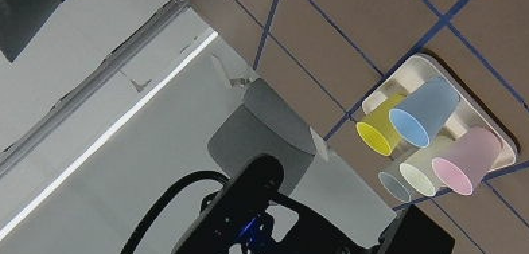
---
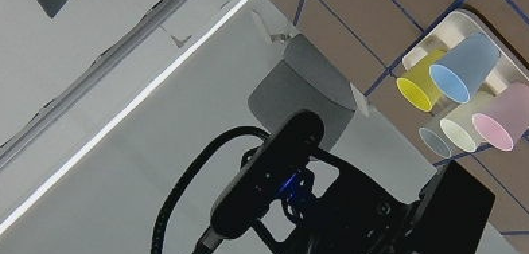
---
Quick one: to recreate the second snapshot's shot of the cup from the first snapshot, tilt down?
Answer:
Yes.
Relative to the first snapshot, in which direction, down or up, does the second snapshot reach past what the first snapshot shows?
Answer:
Down.
